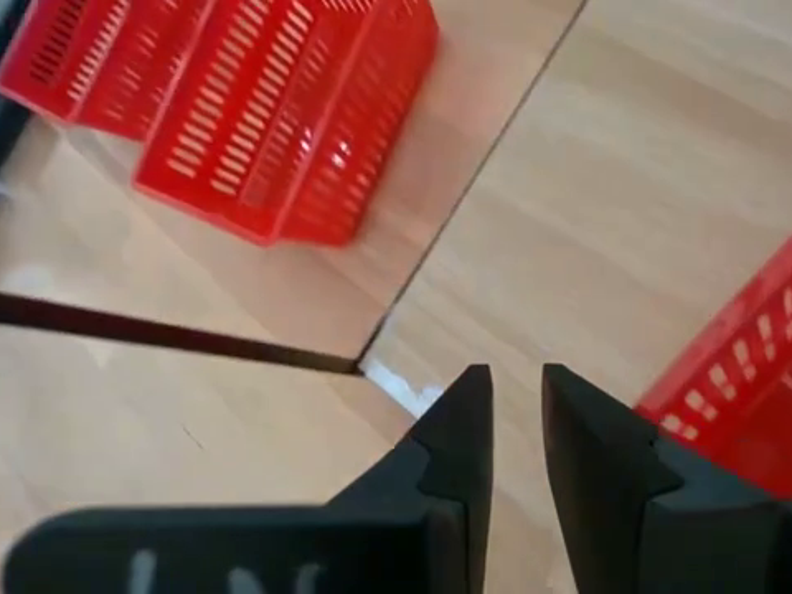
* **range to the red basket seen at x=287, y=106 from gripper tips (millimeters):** 256
